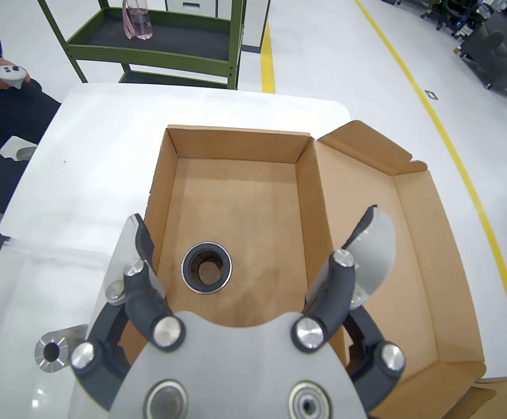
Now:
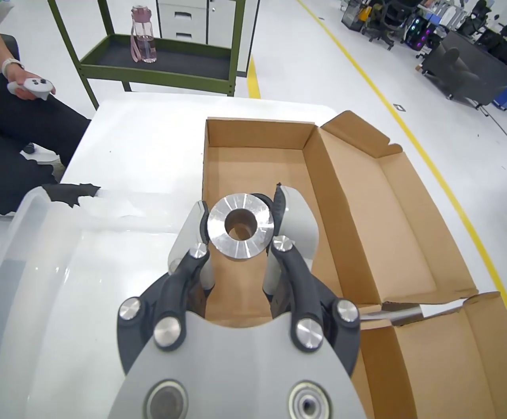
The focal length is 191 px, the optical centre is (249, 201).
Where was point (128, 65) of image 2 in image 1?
[120, 44]
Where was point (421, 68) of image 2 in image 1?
[459, 51]
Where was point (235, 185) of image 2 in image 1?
[202, 209]
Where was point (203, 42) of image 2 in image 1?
[210, 13]
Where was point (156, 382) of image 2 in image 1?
on the gripper
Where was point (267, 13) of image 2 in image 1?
out of view
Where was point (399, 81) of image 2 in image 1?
[433, 63]
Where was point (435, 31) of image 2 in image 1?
[477, 11]
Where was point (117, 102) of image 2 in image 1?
[85, 96]
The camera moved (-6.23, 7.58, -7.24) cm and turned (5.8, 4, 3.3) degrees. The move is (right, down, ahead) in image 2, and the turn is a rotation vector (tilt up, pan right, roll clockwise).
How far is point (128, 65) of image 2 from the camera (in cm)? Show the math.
In image 1: (120, 44)
Lens distortion: too large to triangulate
Depth ≈ 80.9 cm
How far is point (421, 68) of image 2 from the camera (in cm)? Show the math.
In image 1: (459, 51)
Lens distortion: too large to triangulate
Depth ≈ 250.2 cm
